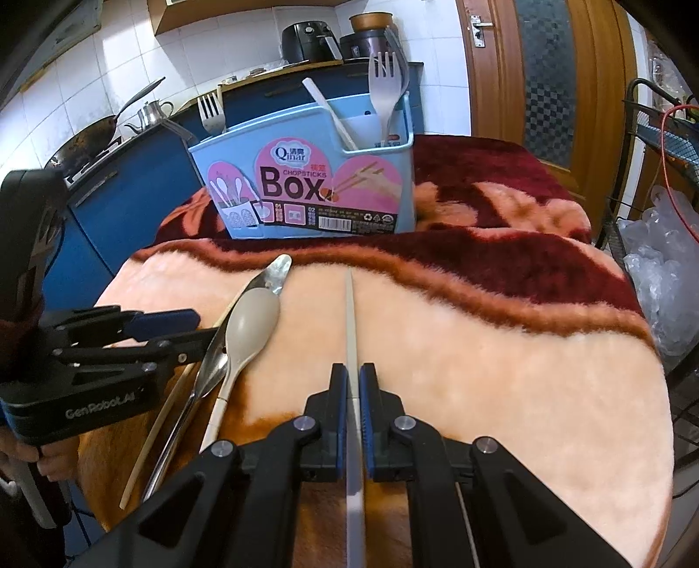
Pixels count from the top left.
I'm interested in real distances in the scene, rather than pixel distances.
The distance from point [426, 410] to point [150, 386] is 0.121 meters.
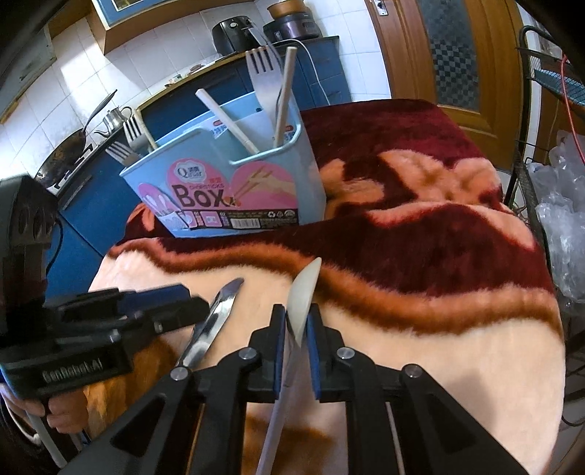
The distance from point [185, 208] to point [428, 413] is 0.223 meters.
